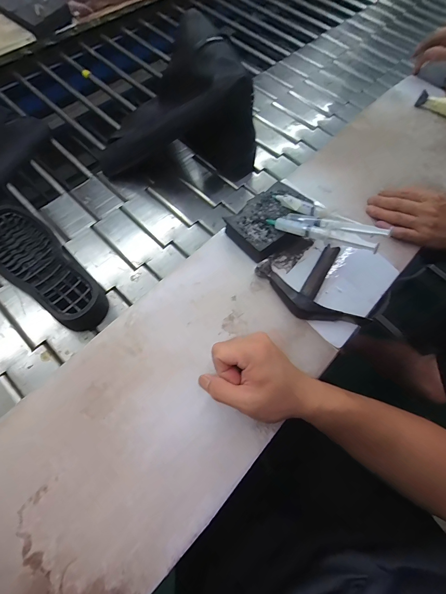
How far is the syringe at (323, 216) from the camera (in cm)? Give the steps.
Endpoints: (274, 198), (389, 236)
Physical size ≈ 17.0 cm
Size in pixels = √((389 - 274)² + (236 - 198)²) = 121 px
Focal length ≈ 290 px
Depth = focal length × physical size / size in pixels = 290 × 17.0 / 121 = 40.7 cm
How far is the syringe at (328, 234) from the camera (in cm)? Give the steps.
Endpoints: (266, 221), (378, 247)
Physical size ≈ 15.4 cm
Size in pixels = √((378 - 266)² + (247 - 221)²) = 115 px
Depth = focal length × physical size / size in pixels = 290 × 15.4 / 115 = 38.8 cm
